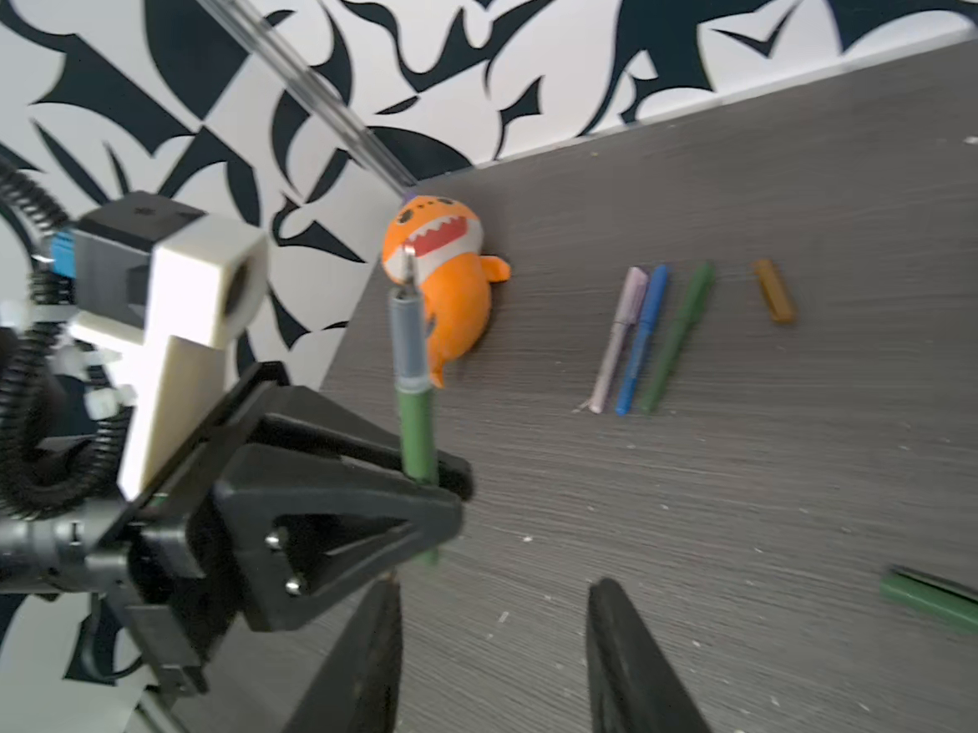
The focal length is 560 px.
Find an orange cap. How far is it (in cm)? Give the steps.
Location: (772, 289)
Opposite edges: (759, 259), (788, 323)
Size in pixels = √((788 - 759)² + (323 - 259)²) = 70 px
Real size ≈ 5.5 cm
Distance = focal length × real size / size in pixels = 560 × 5.5 / 70 = 44.0 cm
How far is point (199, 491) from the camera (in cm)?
18.1
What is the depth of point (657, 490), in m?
0.428
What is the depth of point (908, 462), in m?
0.344
